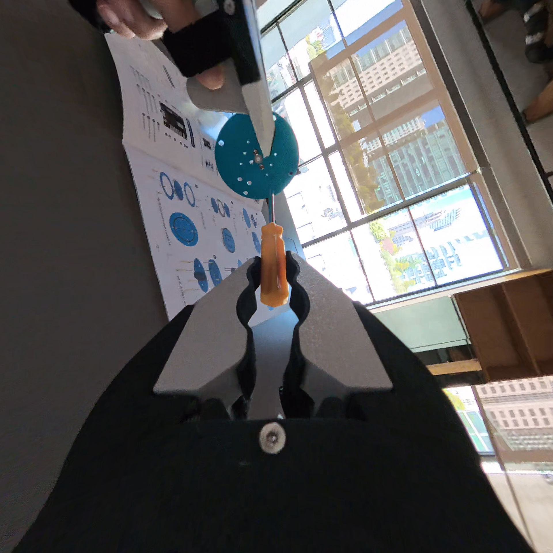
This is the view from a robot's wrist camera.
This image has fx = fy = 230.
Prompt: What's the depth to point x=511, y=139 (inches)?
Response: 97.9 inches

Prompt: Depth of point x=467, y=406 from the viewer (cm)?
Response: 293.5 centimetres

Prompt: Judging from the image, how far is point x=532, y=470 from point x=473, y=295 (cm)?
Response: 208.6 centimetres

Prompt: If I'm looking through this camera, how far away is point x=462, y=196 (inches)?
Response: 114.8 inches

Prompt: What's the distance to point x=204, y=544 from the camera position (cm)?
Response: 3.8 centimetres

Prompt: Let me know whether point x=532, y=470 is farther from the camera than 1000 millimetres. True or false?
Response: True

